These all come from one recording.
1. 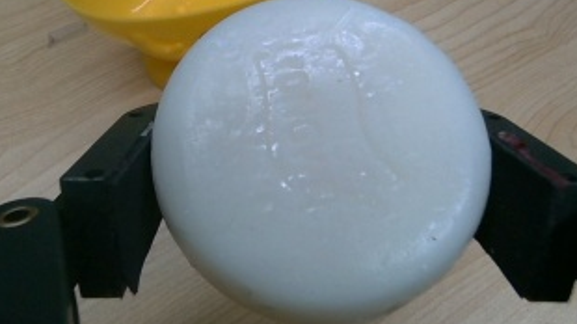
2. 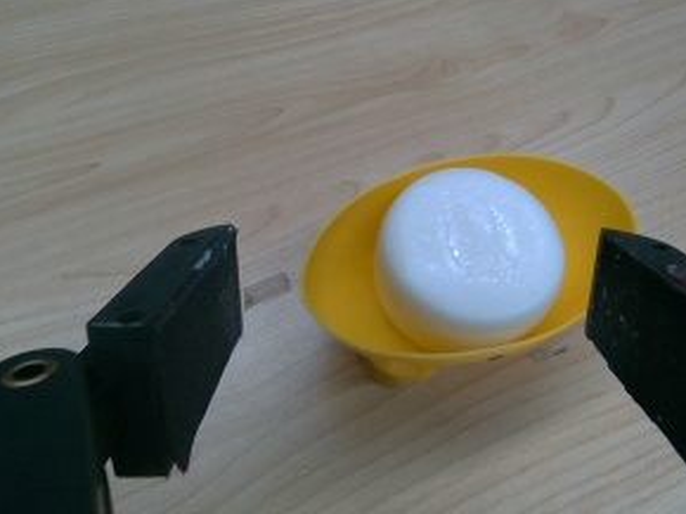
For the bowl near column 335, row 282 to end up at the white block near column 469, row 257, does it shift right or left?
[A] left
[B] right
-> B
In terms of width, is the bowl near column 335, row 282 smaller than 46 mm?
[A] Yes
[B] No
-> B
